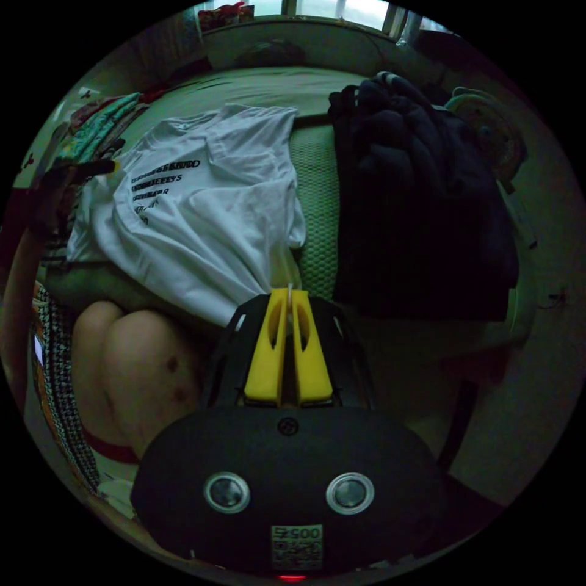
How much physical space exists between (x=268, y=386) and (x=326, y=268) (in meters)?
0.13

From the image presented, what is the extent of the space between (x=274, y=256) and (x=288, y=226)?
0.03 meters

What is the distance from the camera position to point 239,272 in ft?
0.48

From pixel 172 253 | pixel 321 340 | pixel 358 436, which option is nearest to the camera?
pixel 358 436

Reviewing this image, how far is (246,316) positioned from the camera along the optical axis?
0.09 meters

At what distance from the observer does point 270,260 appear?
0.497 feet

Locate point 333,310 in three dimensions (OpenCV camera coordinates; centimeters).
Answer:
(2.2, 0.7, 9.6)

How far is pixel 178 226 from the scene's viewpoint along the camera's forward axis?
143mm

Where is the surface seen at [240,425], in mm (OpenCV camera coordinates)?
(-17, 40, 44)

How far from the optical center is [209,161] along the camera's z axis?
18.8 cm

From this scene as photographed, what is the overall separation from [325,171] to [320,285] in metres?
0.16

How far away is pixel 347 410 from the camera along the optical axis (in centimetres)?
4.9

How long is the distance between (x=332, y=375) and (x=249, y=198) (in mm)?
181

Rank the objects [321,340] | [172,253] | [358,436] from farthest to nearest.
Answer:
[172,253] → [321,340] → [358,436]

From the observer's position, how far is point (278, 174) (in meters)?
0.17

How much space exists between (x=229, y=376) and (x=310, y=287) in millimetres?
117

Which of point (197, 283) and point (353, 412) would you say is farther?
point (197, 283)

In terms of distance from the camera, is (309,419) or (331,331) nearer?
(309,419)

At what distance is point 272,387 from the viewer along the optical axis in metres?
0.06

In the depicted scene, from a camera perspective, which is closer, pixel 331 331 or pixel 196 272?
pixel 331 331

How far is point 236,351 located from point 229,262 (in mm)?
98

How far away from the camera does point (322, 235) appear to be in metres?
0.17

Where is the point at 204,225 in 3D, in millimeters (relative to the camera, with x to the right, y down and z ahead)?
(-90, -72, 150)
